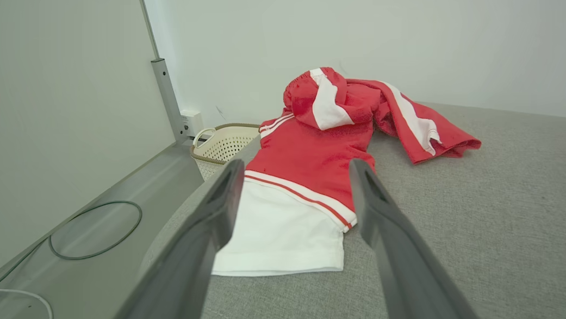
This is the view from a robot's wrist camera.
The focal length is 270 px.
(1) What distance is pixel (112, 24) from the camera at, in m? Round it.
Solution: 0.72 meters
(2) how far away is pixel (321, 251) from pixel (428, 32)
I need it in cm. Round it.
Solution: 57 centimeters
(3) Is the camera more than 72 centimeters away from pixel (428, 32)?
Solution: no
